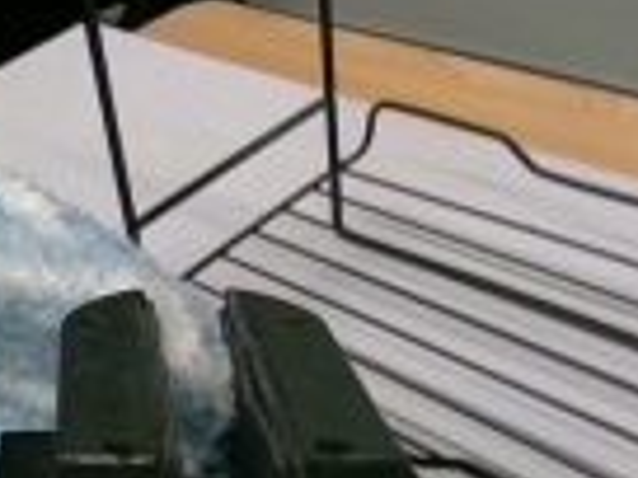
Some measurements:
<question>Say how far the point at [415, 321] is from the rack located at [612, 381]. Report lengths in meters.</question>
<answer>0.069</answer>
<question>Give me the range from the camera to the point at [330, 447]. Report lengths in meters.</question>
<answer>0.080</answer>
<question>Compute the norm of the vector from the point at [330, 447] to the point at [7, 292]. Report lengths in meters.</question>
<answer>0.064</answer>
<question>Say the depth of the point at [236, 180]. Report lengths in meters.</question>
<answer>0.477</answer>
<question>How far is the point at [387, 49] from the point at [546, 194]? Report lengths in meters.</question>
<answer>0.194</answer>
